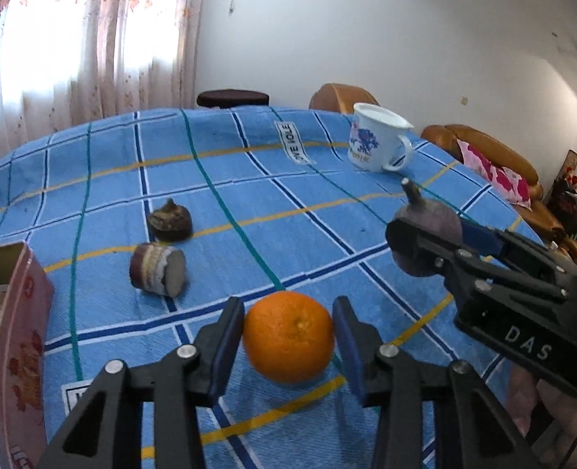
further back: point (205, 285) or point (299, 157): point (299, 157)
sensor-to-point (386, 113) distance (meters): 0.38
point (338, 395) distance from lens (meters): 0.12
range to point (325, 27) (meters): 1.73
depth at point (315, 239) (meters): 0.23
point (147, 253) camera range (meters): 0.14
